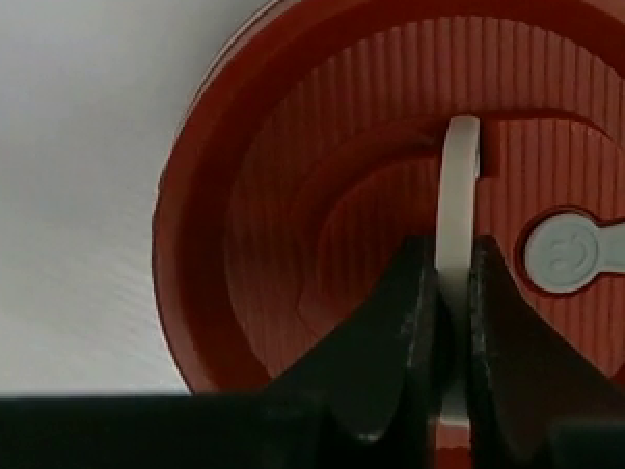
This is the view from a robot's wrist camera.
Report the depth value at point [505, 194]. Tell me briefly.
From the viewpoint of this photo, point [505, 194] is 14.7 centimetres away.
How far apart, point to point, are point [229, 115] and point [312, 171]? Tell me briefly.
distance from point [229, 115] to point [312, 171] is roughly 1.9 centimetres
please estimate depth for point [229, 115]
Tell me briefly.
The distance between the lens and point [229, 115] is 14.4 centimetres.
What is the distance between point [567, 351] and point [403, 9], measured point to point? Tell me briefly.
Point [567, 351] and point [403, 9] are 7.3 centimetres apart.
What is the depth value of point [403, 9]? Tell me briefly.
In this image, the depth of point [403, 9] is roughly 13.9 centimetres.
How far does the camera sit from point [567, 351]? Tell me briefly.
The distance between the lens and point [567, 351] is 8.9 centimetres.
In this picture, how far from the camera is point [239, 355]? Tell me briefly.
From the lens, point [239, 355] is about 16.2 centimetres away.
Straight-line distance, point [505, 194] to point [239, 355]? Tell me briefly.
The distance separating point [505, 194] and point [239, 355] is roughly 5.9 centimetres.
